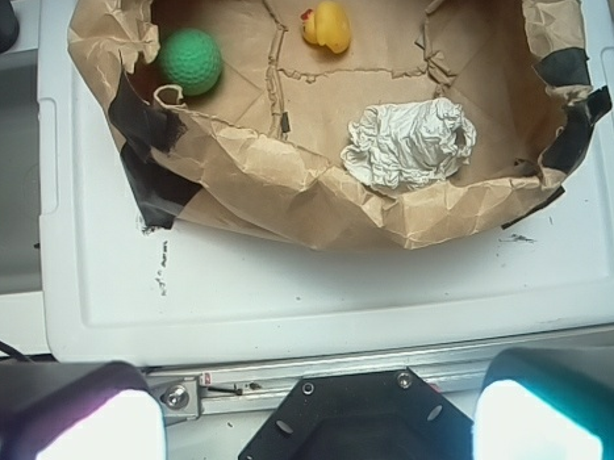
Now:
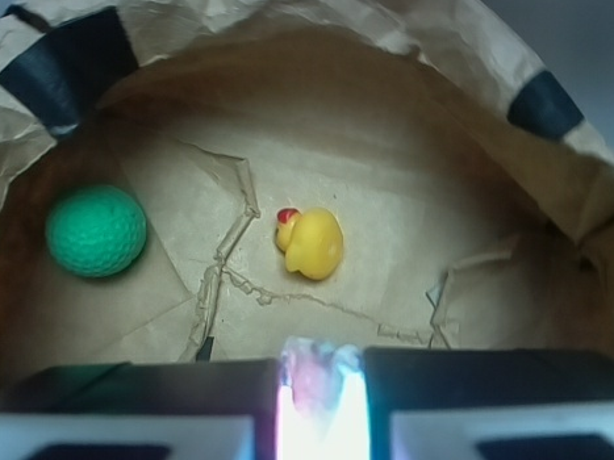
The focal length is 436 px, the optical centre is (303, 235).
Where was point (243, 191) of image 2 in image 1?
[272, 14]
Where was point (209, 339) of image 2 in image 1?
[284, 113]
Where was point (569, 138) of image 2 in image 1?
out of view
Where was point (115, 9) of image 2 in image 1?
out of view
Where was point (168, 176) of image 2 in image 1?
[218, 24]
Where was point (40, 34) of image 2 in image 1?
out of view
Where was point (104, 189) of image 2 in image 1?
[186, 31]
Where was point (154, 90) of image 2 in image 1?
out of view
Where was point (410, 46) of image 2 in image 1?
out of view
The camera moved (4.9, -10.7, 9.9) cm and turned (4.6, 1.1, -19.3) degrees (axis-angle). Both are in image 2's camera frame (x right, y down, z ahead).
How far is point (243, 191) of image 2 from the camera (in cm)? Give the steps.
Match in image 1: (272, 14)
Lens distortion: small
Corrected for the turn = (272, 14) rotated by (-4.6, -1.1, 19.3) degrees = (331, 57)
Disparity in y = 57 - 191 = -134 px
Pixels from centre = 57 - 235 = -178 px
Depth = (focal length · move down - pixels from centre · move ahead) / disparity = (436 · (-10.7) - (-178) · 9.9) / (-134) = (-4665.2 - (-1762.2)) / (-134) = -2903 / (-134) = 21.7 cm
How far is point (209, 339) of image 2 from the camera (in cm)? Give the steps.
Match in image 1: (284, 113)
Lens distortion: small
Corrected for the turn = (284, 113) rotated by (-4.6, -1.1, 19.3) degrees = (311, 149)
Disparity in y = 149 - 339 = -190 px
Pixels from centre = 149 - 235 = -86 px
Depth = (focal length · move down - pixels from centre · move ahead) / disparity = (436 · (-10.7) - (-86) · 9.9) / (-190) = (-4665.2 - (-851.4)) / (-190) = -3813.8 / (-190) = 20.1 cm
